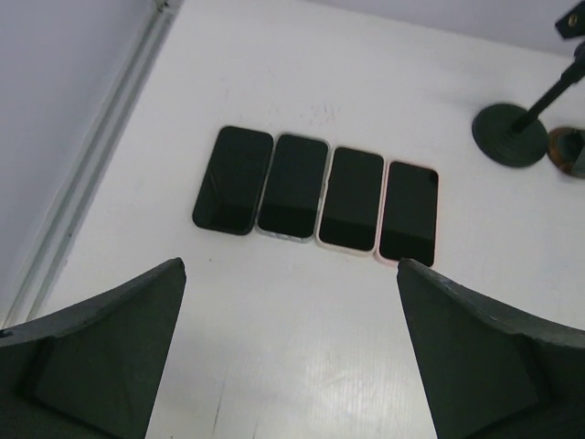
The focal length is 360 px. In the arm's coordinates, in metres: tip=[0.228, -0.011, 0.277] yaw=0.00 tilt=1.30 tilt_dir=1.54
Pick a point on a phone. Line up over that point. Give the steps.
Phone: pixel (226, 206)
Going straight down, the gripper lands at: (274, 339)
Gap right in the picture ≈ -0.062 m
Gap up in the picture ≈ 0.155 m
Picture right, in the arm's axes = (cos(yaw), sin(yaw)) = (cos(0.00), sin(0.00)) = (1.000, 0.000)
Picture up, in the arm's axes = (-sin(yaw), cos(yaw)) = (0.000, 1.000)
Move = gap right × picture right + gap up × picture up = -0.062 × (1.000, 0.000) + 0.155 × (0.000, 1.000) = (-0.062, 0.155) m
Goal = tip + move = (0.228, -0.011) + (-0.062, 0.155) = (0.166, 0.144) m
Distance to move = √((-0.062)² + 0.155²) = 0.167 m
Lined up before the move (within 0.02 m)? 0.167 ≥ 0.02, so no
